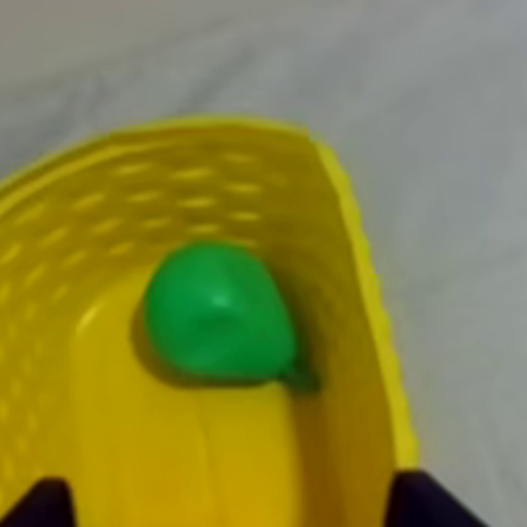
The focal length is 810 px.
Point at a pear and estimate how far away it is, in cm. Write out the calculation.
Position in the image: (218, 312)
Edges: (144, 313), (289, 313)
Span in pixels = 289 - 144 = 145 px
Physical span ≈ 7.5 cm
Depth = focal length × physical span / span in pixels = 810 × 7.5 / 145 = 41.9 cm
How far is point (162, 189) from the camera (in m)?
0.410
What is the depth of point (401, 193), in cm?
45.8
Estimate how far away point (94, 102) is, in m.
0.534
